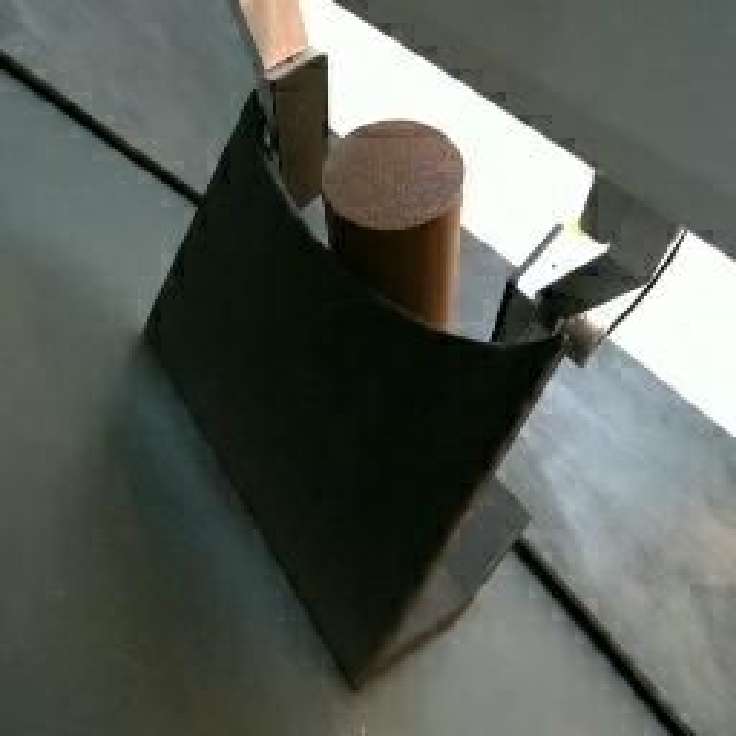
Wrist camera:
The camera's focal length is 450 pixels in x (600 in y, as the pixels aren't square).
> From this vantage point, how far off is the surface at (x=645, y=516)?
around 31.0 centimeters
